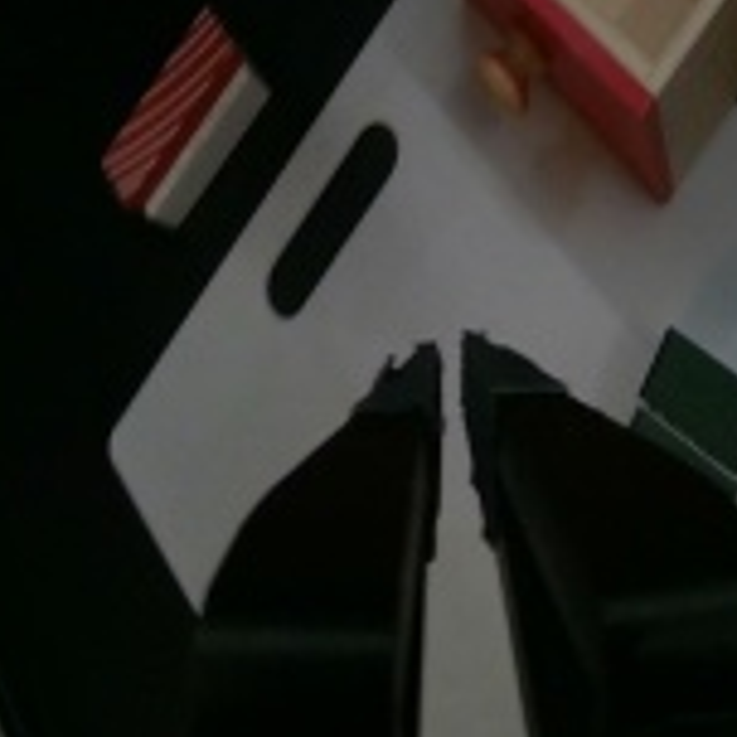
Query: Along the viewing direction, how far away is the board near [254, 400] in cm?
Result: ~37.1 cm.
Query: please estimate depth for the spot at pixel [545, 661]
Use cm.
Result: ~11.0 cm.
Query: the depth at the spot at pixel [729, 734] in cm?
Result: ~7.1 cm.
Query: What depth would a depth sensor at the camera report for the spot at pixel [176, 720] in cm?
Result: ~37.1 cm.
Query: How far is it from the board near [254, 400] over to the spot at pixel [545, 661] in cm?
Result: ~27.4 cm.
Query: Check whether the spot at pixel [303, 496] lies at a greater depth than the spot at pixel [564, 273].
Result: No.
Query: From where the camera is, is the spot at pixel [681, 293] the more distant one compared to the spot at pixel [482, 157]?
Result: No.
